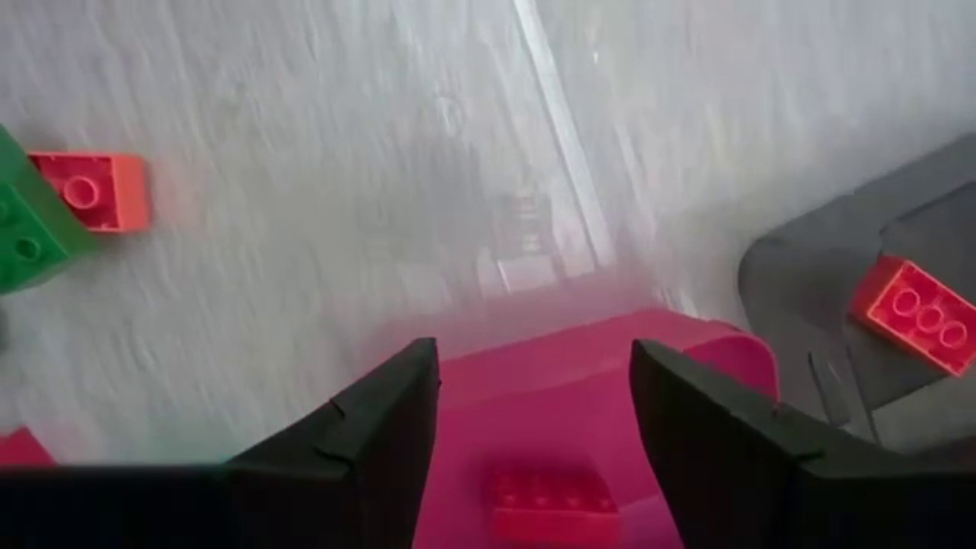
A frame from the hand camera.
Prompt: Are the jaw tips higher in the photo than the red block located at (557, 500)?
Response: yes

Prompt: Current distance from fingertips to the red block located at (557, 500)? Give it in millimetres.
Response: 173

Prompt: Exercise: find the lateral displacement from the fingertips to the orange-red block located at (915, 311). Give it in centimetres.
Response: 20.1 to the right

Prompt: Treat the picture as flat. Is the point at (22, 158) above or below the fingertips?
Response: above

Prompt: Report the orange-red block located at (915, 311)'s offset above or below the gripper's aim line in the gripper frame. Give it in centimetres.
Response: 4.7 down

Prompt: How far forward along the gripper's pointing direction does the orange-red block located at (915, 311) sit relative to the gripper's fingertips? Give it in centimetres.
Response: 12.4

